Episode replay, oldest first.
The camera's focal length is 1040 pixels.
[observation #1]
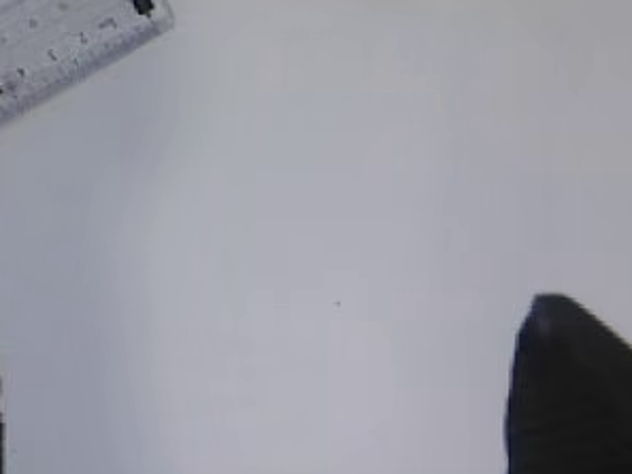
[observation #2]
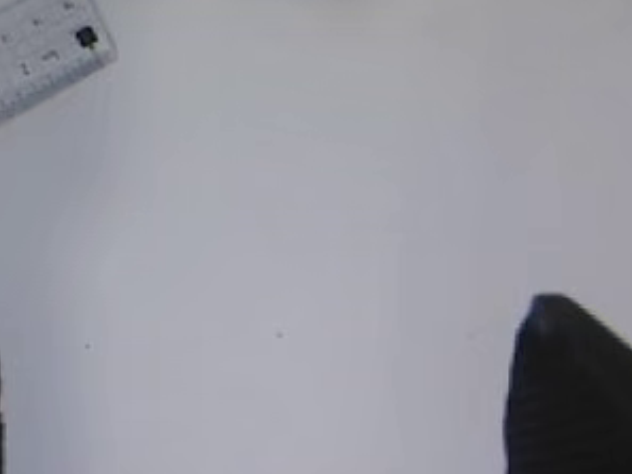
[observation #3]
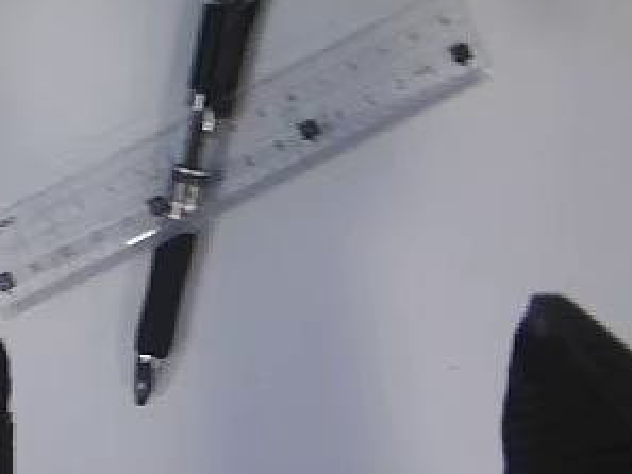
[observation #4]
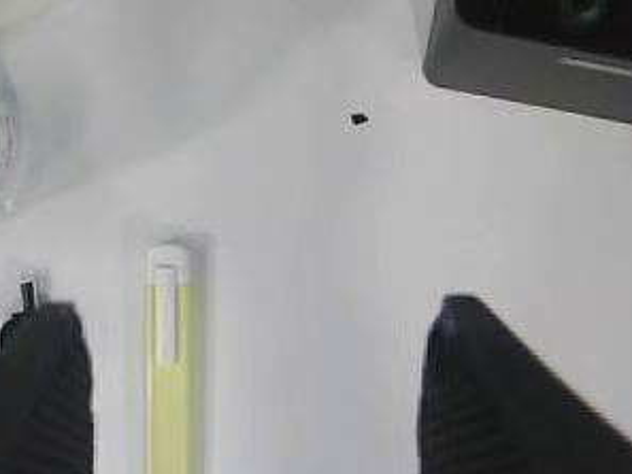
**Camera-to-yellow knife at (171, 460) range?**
I'd say 13.2 inches.

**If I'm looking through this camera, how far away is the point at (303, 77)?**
13.2 inches, roughly.

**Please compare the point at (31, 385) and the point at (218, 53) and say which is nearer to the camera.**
The point at (31, 385) is closer to the camera.

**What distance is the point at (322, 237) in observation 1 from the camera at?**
12.4 inches.

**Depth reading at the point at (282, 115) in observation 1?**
Its depth is about 12.1 inches.

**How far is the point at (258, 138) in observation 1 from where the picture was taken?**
Its depth is about 12.1 inches.

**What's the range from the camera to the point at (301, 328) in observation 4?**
I'd say 13.2 inches.

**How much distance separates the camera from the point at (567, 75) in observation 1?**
The depth is 12.2 inches.

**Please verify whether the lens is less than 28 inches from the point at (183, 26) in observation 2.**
yes

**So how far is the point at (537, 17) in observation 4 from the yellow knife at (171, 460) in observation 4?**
It comes to 7.0 inches.

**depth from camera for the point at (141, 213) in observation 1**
It's 12.2 inches away.

